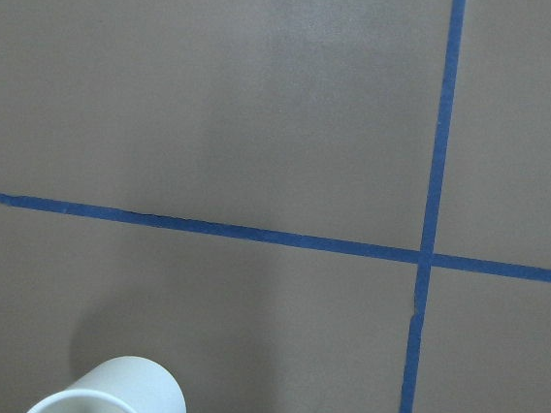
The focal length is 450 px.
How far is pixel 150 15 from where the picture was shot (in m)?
0.36

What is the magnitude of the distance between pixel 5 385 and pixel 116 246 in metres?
0.14

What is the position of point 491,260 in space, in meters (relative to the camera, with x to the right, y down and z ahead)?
(0.164, 0.041, 0.343)

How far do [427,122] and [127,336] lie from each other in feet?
0.95

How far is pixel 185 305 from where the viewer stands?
353 millimetres

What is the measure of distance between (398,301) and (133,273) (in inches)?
8.16

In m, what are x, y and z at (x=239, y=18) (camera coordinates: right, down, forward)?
(-0.029, -0.151, 0.357)

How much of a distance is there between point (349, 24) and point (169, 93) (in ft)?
0.51

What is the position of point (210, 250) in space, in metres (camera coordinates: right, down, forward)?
(-0.051, 0.035, 0.353)

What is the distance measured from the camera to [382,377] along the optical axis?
0.34 meters

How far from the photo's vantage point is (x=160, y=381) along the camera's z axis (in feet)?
1.06

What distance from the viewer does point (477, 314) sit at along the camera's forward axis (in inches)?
13.49

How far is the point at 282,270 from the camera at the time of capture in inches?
13.79

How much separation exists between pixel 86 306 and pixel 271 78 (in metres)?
0.23

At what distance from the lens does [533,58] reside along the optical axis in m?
0.34

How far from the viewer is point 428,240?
0.35 meters

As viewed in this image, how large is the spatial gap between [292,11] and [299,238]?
181 mm

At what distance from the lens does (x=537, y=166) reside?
1.126 ft
